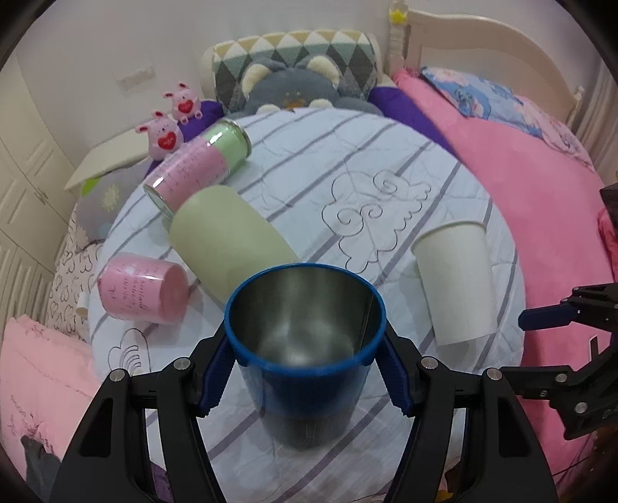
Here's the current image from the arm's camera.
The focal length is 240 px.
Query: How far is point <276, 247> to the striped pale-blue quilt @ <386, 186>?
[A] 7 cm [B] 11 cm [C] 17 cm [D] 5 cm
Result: [C] 17 cm
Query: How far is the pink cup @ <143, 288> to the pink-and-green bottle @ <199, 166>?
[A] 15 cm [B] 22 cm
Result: [A] 15 cm
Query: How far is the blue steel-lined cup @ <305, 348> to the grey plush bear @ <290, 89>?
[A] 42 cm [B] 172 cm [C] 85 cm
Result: [C] 85 cm
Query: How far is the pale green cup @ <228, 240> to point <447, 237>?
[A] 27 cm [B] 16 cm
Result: [B] 16 cm
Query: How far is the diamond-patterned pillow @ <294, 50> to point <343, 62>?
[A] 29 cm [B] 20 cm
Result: [B] 20 cm
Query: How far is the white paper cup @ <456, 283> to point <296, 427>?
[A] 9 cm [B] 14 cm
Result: [B] 14 cm
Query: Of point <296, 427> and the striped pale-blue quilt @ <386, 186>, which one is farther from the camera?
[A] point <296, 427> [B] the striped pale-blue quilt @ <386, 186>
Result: [B] the striped pale-blue quilt @ <386, 186>
